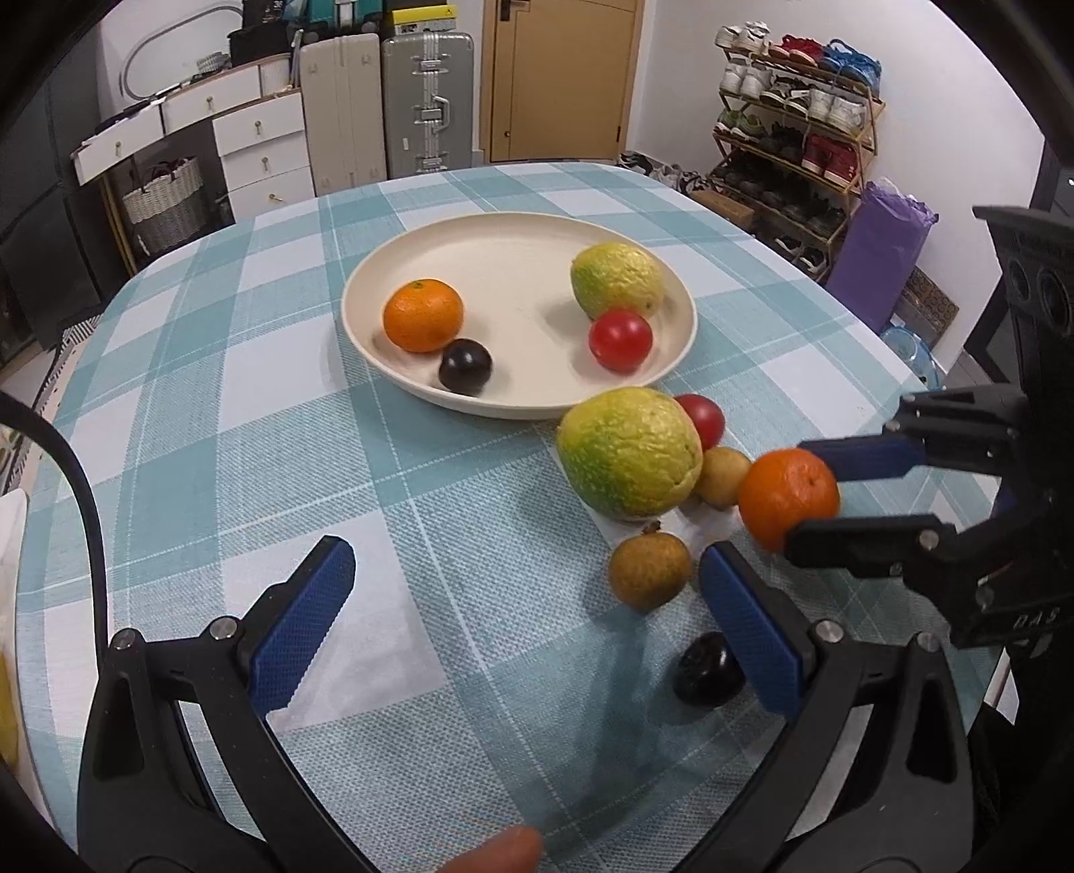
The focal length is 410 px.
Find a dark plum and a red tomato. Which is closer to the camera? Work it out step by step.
Dark plum: at (709, 669), depth ~ 11.4 cm
Red tomato: at (619, 340), depth ~ 22.0 cm
Compare the depths: 11.4 < 22.0
Closer to the camera: dark plum
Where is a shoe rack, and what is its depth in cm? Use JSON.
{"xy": [793, 135], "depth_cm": 122.5}
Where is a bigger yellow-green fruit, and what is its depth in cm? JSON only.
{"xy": [628, 452], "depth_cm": 14.7}
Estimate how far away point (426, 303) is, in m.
0.217
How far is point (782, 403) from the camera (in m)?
0.237
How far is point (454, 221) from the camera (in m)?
0.311
